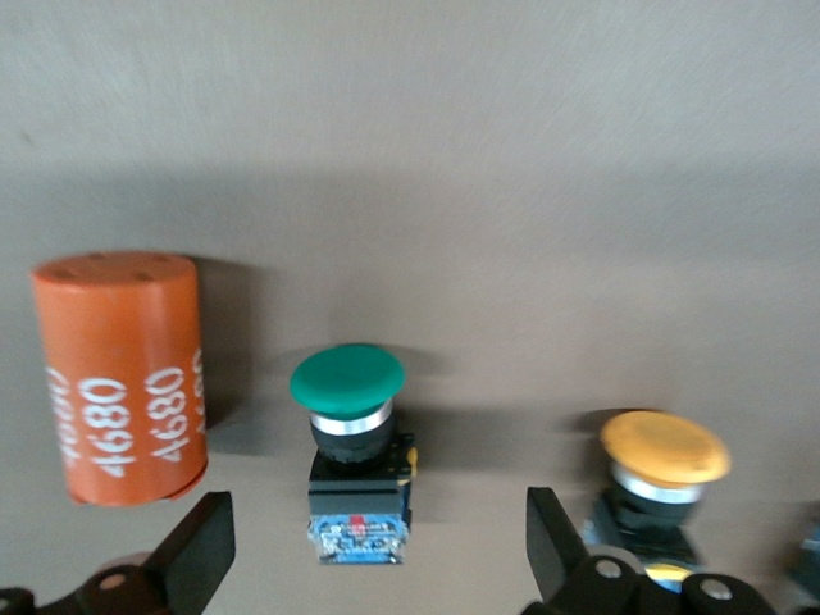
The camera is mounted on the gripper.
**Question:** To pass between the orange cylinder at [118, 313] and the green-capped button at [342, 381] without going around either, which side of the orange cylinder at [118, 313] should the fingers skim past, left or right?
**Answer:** right

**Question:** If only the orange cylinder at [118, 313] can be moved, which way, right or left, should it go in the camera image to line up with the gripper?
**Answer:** right

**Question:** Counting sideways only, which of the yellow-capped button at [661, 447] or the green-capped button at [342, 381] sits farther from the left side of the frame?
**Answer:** the yellow-capped button

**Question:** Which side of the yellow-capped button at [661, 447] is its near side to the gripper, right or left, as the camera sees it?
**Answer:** left

